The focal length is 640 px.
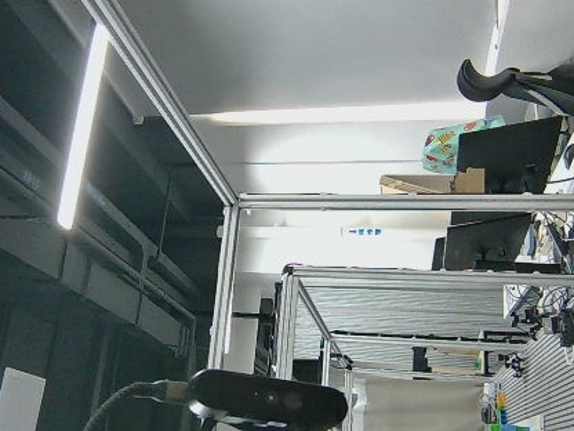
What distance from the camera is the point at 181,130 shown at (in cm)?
122.0

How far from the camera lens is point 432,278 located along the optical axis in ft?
7.261

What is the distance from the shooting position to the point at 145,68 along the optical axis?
105.6 cm

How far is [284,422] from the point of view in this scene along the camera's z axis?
0.346m

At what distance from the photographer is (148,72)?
3.496 feet

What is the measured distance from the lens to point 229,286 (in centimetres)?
149.0
